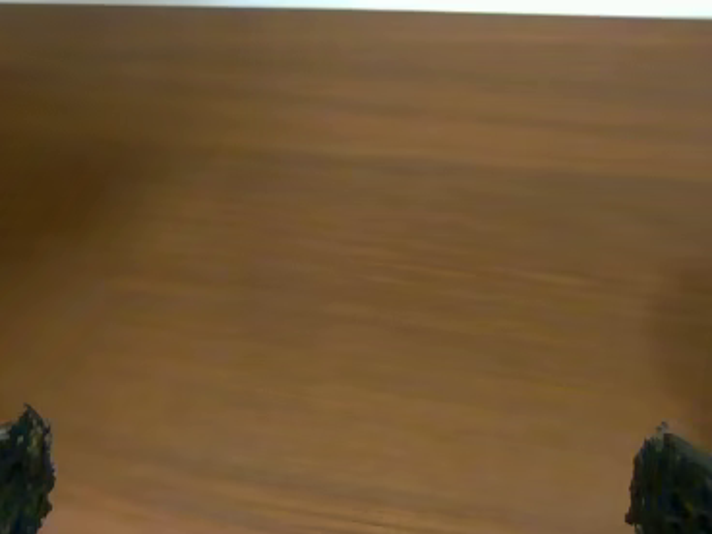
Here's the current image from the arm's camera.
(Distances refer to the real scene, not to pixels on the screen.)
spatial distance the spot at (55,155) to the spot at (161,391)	24.0 cm.
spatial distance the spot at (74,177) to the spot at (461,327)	33.8 cm.
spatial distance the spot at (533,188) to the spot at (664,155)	9.5 cm.
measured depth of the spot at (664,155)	44.0 cm.
